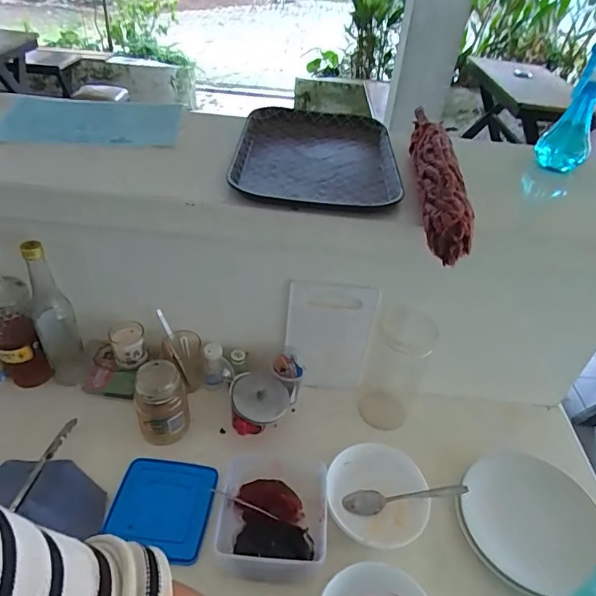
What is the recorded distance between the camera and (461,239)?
51.8 cm

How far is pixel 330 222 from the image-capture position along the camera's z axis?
615 millimetres

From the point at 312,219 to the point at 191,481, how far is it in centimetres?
42.2

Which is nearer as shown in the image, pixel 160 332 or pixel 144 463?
pixel 144 463

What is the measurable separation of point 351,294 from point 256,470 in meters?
0.296

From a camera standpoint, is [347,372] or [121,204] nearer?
[121,204]

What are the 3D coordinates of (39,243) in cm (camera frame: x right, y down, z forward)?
(-36.6, -7.7, 64.4)

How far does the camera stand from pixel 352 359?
0.775 m

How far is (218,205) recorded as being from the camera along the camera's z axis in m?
0.605

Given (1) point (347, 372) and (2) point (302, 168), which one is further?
(1) point (347, 372)

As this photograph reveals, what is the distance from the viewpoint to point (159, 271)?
0.694m

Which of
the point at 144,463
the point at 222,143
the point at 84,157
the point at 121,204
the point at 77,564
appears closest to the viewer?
the point at 77,564

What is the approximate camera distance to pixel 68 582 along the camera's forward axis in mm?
267

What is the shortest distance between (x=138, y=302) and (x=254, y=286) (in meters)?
0.194

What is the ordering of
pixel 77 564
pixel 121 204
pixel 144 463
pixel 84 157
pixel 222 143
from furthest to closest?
pixel 222 143
pixel 84 157
pixel 144 463
pixel 121 204
pixel 77 564

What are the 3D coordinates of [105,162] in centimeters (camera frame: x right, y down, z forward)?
(-32.3, -22.7, 76.3)

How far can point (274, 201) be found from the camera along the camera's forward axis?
23.66 inches

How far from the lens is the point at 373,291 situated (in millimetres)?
697

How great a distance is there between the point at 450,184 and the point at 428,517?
0.455m

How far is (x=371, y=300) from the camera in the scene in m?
0.710

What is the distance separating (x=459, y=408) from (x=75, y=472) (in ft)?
2.051

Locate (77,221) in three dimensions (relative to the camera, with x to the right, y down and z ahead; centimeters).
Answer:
(-30.4, -10.5, 62.6)

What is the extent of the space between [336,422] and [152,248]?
16.41 inches
